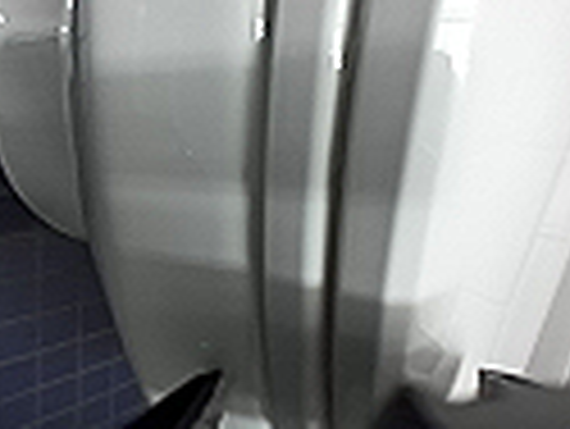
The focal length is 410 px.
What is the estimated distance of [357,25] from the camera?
0.252ft

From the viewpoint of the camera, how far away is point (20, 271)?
45.7 centimetres

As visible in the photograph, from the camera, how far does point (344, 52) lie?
79 millimetres

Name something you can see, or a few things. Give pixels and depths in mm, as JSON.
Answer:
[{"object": "closed lid", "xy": [294, 171], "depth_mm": 89}]

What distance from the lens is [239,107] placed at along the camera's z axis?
9.4cm

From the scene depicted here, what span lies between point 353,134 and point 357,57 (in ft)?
0.05

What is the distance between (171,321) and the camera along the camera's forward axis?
0.401 feet

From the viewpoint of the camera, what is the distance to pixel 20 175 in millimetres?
410

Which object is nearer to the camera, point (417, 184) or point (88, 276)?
point (417, 184)

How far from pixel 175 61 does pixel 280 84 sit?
1.15 inches

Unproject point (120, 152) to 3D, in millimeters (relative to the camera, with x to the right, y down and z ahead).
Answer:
(-45, -17, 111)

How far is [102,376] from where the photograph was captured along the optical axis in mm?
573

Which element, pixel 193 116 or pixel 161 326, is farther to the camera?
pixel 161 326

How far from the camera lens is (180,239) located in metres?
0.11

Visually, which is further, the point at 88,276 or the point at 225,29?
the point at 88,276

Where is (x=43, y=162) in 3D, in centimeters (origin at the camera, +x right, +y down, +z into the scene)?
(-22.8, -4.9, 37.6)

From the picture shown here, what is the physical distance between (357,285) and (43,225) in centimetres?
48.0
